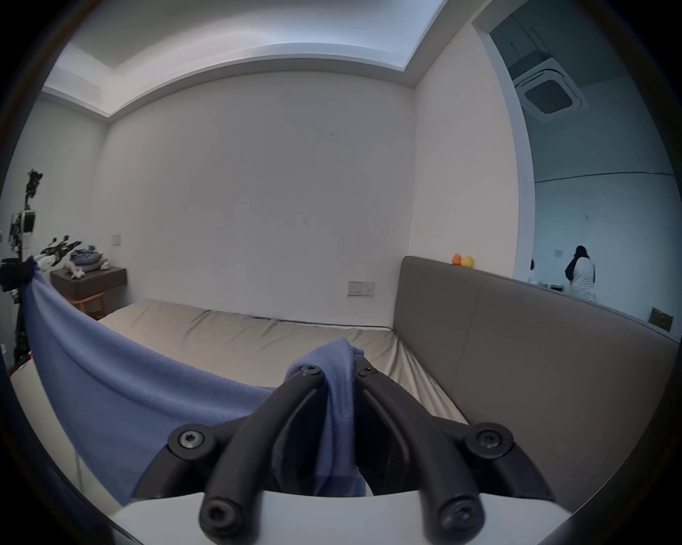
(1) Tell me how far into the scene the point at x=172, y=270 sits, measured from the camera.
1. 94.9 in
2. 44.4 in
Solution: 2.
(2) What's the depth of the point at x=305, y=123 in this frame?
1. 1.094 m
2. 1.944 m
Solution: 1.
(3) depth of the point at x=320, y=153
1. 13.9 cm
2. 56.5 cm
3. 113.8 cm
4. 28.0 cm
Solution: 3.
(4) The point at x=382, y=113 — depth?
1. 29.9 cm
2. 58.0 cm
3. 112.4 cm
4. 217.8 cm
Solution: 3.
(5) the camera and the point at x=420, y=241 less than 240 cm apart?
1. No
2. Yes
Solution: 2.
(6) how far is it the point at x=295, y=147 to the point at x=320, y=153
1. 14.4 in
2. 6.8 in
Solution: 2.
